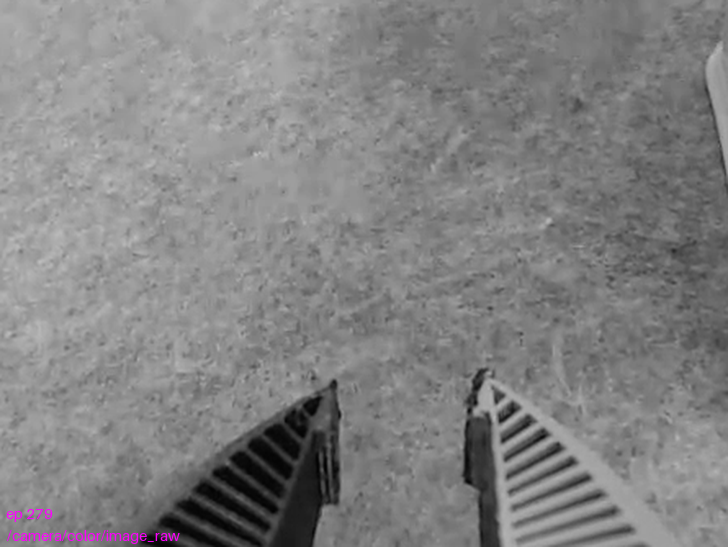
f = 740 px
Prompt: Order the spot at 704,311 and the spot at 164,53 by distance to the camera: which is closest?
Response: spot at 704,311

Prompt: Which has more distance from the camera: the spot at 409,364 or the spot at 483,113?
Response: spot at 483,113

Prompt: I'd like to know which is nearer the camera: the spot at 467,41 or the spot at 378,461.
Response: spot at 378,461

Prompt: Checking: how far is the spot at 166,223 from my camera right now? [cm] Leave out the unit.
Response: 26.8

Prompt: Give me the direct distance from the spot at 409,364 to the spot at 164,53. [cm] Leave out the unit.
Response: 20.1

